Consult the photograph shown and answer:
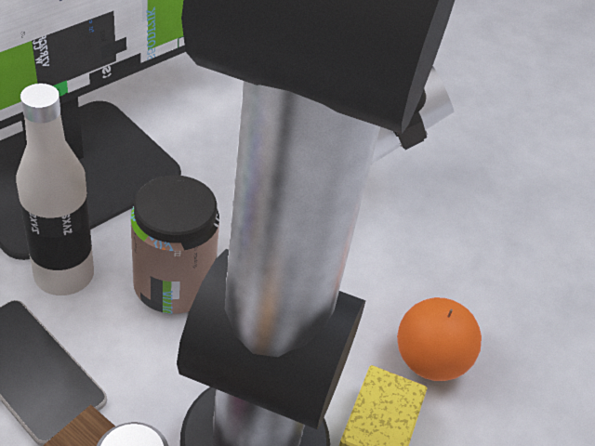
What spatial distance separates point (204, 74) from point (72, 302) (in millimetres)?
395

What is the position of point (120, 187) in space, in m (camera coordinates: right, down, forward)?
(-0.197, -0.040, 0.931)

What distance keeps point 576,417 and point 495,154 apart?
0.371 m

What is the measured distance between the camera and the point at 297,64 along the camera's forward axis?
1.212 ft

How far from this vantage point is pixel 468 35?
1.232 m

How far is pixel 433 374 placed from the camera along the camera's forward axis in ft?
2.575

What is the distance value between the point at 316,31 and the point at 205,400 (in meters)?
0.457

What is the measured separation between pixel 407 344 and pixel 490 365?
109mm

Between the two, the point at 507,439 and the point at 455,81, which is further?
the point at 455,81

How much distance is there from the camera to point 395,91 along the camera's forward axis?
1.179 feet

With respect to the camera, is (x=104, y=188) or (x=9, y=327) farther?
(x=104, y=188)

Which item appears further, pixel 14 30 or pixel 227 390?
pixel 14 30

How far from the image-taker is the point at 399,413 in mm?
747

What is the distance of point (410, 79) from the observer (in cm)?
35.3

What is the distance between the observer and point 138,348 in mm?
805

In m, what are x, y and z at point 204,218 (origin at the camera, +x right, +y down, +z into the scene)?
(-0.084, -0.004, 0.763)

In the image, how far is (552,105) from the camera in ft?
3.750
